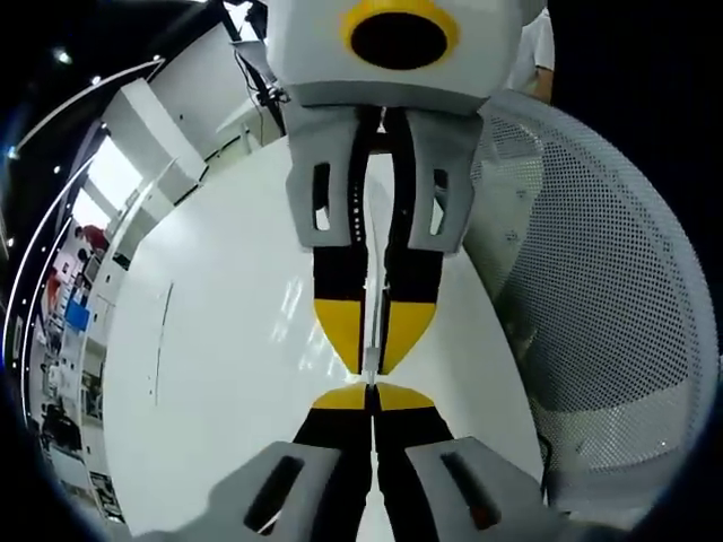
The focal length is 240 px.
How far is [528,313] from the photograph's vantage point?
201mm

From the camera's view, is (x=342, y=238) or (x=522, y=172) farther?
(x=522, y=172)

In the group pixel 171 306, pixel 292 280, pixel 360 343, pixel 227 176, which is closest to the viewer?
pixel 360 343

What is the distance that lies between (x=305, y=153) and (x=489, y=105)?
0.222 meters

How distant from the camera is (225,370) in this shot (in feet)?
0.880

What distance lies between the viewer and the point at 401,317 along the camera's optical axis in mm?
126

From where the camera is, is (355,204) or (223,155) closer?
(355,204)

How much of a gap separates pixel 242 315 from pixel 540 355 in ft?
1.238

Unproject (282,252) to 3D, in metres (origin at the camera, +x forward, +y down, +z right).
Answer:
(0.347, -0.029, -0.128)

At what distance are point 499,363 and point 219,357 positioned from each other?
35.4 cm

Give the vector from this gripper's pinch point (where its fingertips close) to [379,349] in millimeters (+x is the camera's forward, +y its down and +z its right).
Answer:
(12, -4, 10)

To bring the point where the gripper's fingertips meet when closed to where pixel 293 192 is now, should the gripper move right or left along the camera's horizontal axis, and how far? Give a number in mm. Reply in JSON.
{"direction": "left", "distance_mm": 32}

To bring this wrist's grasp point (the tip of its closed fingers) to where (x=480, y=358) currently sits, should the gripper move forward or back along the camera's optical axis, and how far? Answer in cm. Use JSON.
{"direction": "forward", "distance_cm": 7.1}

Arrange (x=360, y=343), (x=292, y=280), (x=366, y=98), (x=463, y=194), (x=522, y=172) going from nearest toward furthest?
1. (x=366, y=98)
2. (x=463, y=194)
3. (x=360, y=343)
4. (x=522, y=172)
5. (x=292, y=280)

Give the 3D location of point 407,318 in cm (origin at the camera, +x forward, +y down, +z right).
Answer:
(12.6, 2.6, 2.2)

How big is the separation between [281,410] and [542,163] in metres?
0.365

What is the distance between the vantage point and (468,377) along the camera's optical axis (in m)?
0.190

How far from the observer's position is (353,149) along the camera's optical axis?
92 millimetres

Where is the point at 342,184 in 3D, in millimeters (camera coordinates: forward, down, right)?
(99, -38, -11)

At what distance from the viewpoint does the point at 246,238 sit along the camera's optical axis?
400 mm

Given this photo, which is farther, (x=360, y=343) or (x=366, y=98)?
(x=360, y=343)

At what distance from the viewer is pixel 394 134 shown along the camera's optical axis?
10.3 cm

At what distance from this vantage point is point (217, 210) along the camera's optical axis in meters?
0.519

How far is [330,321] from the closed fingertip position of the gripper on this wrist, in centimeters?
2.9

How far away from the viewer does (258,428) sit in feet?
0.705

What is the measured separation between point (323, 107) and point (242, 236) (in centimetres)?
39.9
